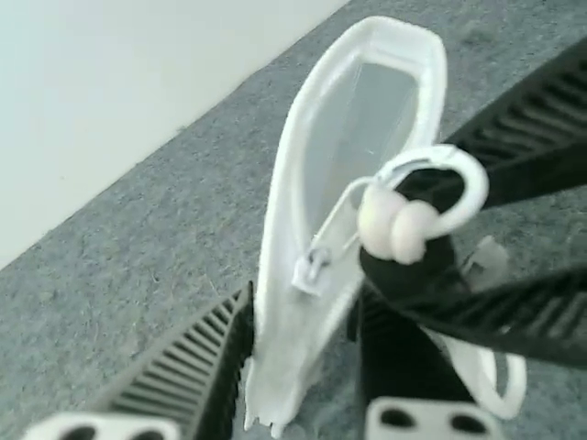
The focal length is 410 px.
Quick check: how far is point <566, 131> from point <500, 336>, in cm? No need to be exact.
about 4 centimeters
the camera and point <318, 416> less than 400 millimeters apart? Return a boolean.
true
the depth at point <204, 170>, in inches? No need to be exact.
about 16 inches
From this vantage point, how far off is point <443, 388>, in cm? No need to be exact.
about 8 centimeters
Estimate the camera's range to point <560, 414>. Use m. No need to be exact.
about 0.21 meters
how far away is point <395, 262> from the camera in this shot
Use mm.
about 91 millimeters
